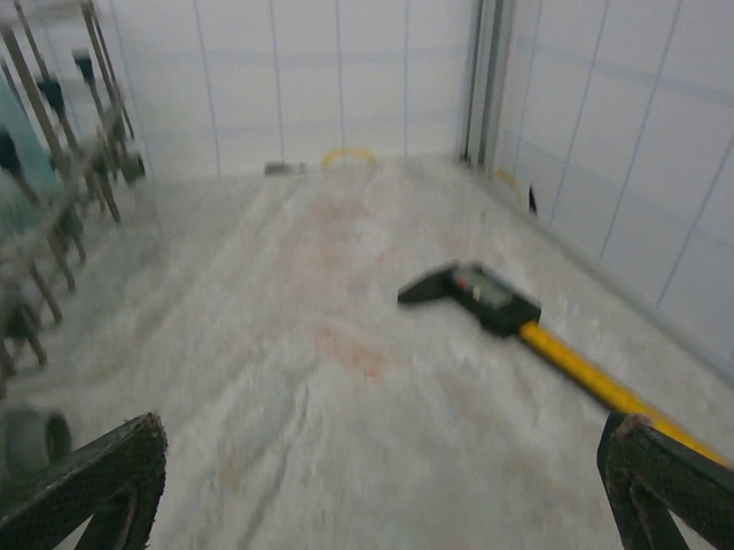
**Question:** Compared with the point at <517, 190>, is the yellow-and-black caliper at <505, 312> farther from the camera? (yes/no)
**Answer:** no

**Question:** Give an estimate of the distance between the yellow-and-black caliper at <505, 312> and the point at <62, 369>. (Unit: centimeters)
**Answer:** 25 cm

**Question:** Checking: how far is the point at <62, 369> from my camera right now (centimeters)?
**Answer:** 24 cm

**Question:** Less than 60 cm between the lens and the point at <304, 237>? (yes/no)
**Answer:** yes

